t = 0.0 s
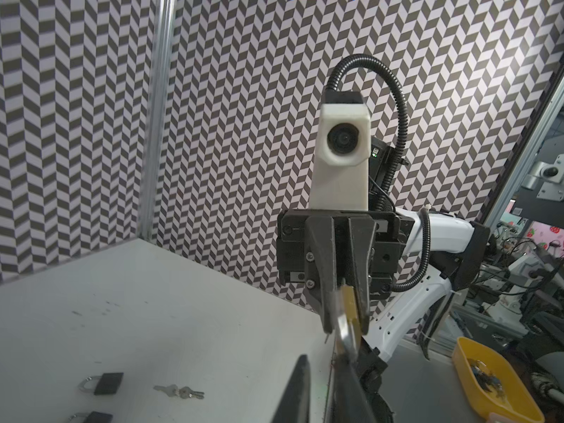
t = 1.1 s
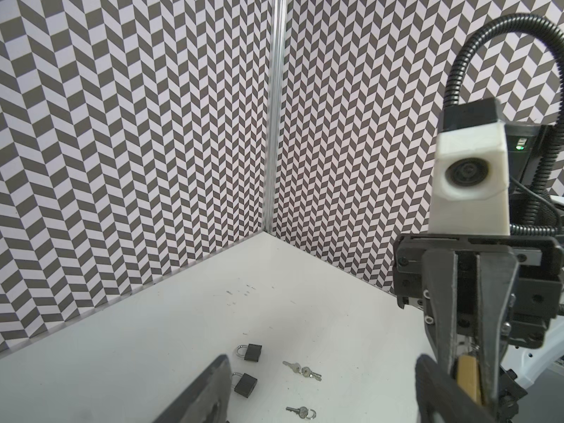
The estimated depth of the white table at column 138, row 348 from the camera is 0.50 m.
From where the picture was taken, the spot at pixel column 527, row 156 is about 0.16 m away.
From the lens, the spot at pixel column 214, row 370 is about 0.08 m away.
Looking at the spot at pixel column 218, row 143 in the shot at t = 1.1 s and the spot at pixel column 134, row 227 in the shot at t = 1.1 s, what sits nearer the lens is the spot at pixel column 134, row 227 in the shot at t = 1.1 s.
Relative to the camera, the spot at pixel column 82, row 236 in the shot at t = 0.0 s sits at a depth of 0.73 m.
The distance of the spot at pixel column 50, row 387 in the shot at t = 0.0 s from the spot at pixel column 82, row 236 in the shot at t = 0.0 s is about 0.41 m.
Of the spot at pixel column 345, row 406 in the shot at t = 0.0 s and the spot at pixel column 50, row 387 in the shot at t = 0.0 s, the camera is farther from the spot at pixel column 50, row 387 in the shot at t = 0.0 s.
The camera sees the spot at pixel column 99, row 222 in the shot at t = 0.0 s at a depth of 0.76 m.
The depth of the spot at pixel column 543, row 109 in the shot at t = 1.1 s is 0.43 m.
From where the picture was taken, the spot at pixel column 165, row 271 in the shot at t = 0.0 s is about 0.73 m away.
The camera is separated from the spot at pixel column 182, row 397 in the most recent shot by 0.07 m.
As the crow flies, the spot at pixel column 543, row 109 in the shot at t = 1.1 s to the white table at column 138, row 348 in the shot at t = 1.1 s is 0.94 m.
